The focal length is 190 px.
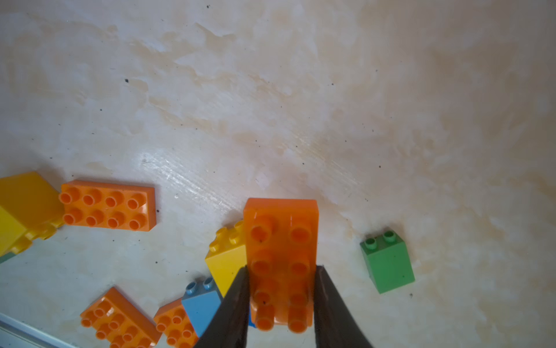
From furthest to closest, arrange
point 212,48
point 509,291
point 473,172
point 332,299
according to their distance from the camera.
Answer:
point 509,291
point 473,172
point 212,48
point 332,299

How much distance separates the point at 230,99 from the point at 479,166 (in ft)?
0.68

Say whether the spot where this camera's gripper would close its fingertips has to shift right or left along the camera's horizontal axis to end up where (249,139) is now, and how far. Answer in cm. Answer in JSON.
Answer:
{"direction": "left", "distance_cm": 2.4}

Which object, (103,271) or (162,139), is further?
(103,271)

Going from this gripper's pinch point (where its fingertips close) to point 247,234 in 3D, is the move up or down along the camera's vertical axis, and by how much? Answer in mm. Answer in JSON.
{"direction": "up", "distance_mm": 26}

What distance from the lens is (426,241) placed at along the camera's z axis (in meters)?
0.17

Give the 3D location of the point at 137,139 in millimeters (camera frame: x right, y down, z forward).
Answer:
(-109, -20, 149)

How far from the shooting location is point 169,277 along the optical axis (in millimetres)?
176

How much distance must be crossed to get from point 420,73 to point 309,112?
3.42 inches

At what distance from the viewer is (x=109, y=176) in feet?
0.51

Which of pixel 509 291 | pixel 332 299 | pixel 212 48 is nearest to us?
pixel 332 299

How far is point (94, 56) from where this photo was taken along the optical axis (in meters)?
0.14

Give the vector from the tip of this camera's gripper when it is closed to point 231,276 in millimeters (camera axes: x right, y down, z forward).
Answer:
(-35, 22, 45)

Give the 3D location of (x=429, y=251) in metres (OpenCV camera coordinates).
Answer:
(0.137, 0.072, 0.178)

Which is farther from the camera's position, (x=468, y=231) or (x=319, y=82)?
(x=468, y=231)

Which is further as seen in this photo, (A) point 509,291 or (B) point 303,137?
(A) point 509,291

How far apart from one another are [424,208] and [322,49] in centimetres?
14.9

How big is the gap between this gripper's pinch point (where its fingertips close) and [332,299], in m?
0.03

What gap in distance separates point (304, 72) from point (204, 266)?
0.17 metres

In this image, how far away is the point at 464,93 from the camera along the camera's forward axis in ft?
0.49

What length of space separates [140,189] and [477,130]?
269 millimetres

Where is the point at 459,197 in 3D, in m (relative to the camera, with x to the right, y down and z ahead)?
(0.155, 0.024, 0.167)

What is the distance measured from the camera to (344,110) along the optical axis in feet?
0.49

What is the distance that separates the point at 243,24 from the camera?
13.5cm

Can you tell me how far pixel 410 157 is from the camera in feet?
0.52

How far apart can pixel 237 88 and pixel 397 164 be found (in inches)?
5.45

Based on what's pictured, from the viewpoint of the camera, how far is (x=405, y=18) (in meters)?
0.14
